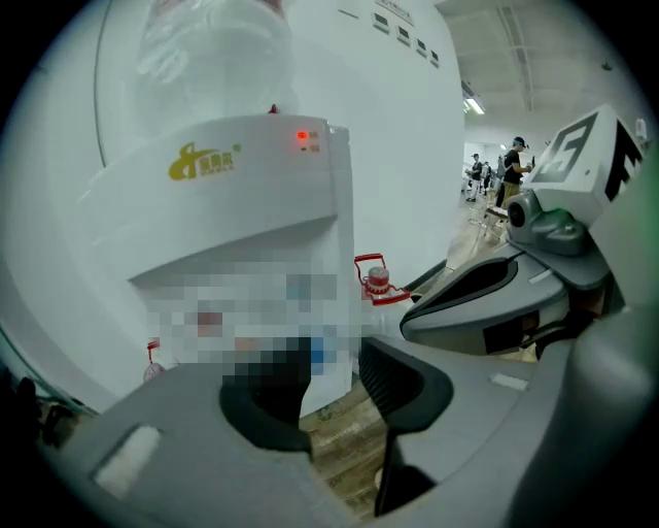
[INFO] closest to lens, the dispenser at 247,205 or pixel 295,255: the dispenser at 247,205
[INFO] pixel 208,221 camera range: 11 centimeters
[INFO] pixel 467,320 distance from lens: 7 centimeters
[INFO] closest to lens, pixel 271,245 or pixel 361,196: pixel 271,245
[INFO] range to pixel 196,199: 10 centimeters
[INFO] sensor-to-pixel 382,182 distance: 52 centimeters
